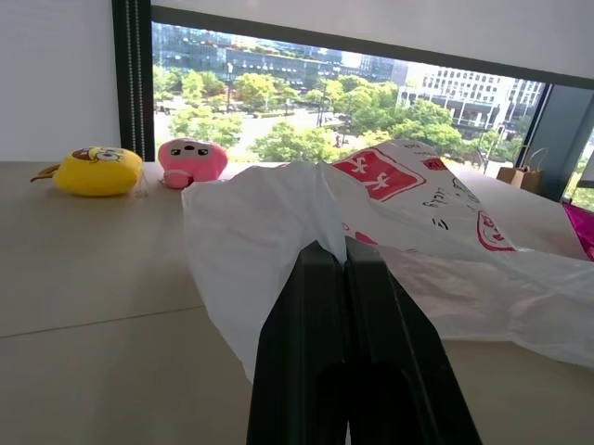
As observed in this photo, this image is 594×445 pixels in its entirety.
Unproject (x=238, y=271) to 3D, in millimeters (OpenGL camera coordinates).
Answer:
(-21, -16, -131)

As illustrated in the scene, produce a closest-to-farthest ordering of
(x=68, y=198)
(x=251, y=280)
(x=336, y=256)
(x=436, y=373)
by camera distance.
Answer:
1. (x=436, y=373)
2. (x=336, y=256)
3. (x=251, y=280)
4. (x=68, y=198)

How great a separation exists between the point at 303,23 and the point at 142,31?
1.155ft

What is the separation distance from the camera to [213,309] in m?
0.137

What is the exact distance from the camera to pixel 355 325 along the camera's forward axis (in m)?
0.065

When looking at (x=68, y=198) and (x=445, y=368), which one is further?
(x=68, y=198)

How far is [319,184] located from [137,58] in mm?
768

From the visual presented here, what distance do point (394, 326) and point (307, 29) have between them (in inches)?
35.96

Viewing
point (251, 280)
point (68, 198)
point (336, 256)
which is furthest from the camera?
point (68, 198)

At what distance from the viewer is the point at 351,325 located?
6.7cm

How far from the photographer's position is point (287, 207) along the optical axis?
120mm

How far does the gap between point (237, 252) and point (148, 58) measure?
0.756 meters

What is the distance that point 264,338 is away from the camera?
6.7cm

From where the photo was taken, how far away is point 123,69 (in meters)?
0.714

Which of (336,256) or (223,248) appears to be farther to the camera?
(223,248)

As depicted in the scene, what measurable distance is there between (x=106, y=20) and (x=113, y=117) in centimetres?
16.7

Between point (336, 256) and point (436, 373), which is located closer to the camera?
point (436, 373)

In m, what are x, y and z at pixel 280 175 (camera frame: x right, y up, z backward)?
(-0.006, 0.018, -0.130)

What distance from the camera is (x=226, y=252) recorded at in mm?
138

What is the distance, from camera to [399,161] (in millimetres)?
229

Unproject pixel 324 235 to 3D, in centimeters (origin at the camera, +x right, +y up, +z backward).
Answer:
(0.7, -0.2, -9.4)

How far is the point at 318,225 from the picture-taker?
0.099 meters

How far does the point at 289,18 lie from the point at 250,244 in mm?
836
